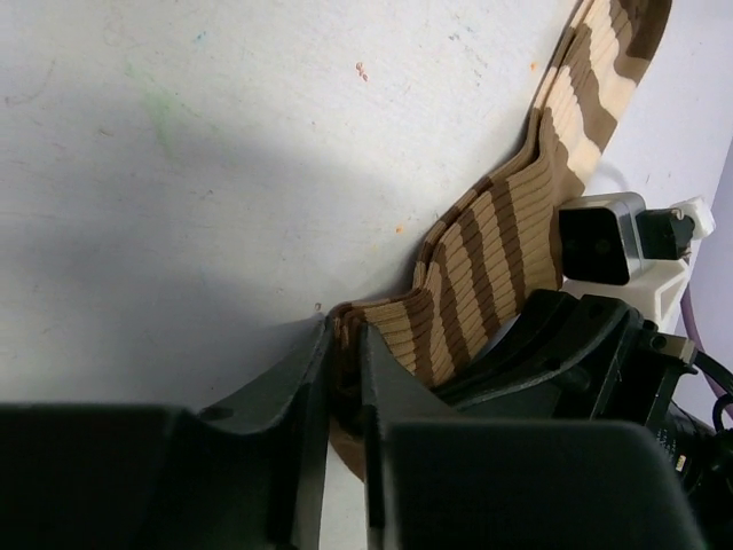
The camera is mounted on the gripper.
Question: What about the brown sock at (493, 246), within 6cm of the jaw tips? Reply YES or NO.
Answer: NO

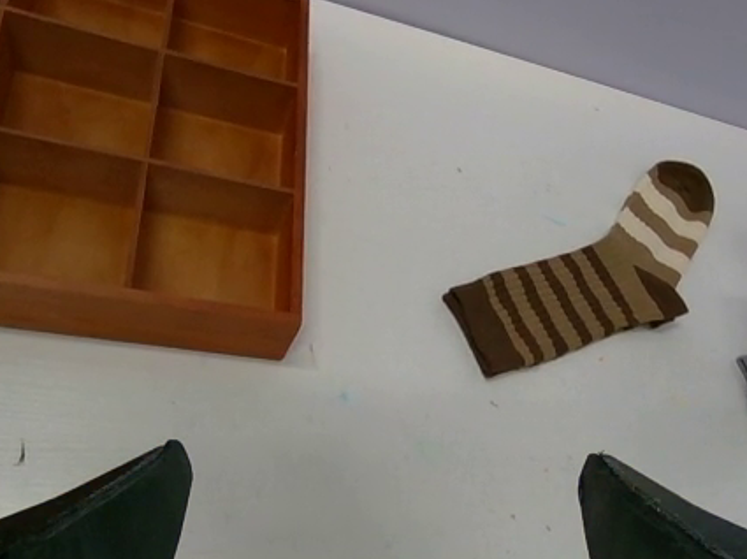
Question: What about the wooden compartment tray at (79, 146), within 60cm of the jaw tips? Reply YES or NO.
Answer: YES

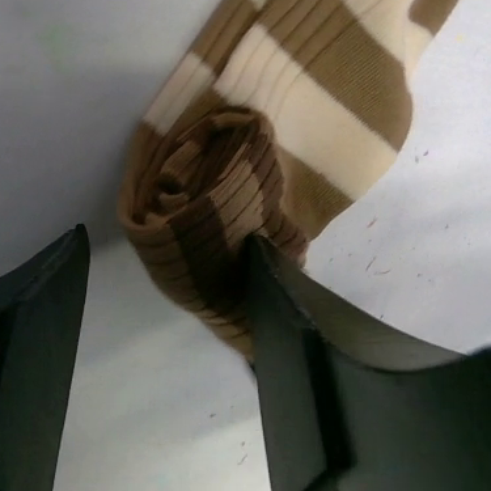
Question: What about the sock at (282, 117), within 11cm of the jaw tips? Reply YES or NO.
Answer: YES

